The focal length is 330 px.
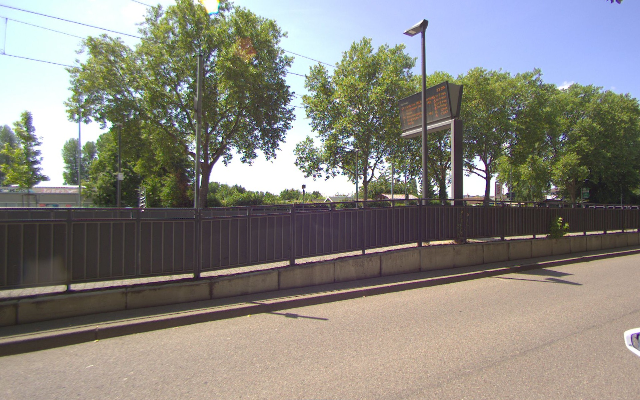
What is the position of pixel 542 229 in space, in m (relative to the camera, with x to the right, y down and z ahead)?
(6.16, 0.72, 9.18)

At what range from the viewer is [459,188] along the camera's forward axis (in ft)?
24.7

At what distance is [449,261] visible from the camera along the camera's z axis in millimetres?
6919

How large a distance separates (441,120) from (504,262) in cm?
336

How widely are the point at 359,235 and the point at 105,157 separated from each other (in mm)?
56147

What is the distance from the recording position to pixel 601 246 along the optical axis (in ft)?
32.4

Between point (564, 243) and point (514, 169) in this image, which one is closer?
point (564, 243)

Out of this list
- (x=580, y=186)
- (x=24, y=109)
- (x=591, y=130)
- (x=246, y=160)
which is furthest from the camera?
(x=580, y=186)

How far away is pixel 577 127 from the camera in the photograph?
5323 centimetres

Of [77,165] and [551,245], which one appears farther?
[77,165]

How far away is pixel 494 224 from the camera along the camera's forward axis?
7946 mm

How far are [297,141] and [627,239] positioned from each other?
88.1ft

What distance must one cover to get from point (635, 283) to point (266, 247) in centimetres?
672

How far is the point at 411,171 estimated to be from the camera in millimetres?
42539

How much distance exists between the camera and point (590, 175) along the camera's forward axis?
177 ft

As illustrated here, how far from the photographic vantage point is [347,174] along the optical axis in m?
39.8

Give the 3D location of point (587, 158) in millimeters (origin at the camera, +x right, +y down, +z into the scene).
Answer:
(43837, -7029, 54217)

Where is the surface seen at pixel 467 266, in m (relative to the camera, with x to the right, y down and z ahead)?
(2.94, 1.25, 6.67)

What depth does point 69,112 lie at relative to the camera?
23316 millimetres

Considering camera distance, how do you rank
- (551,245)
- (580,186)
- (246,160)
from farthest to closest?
(580,186), (246,160), (551,245)

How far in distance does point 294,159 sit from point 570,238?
87.0 ft

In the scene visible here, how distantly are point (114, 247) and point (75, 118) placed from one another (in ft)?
85.3
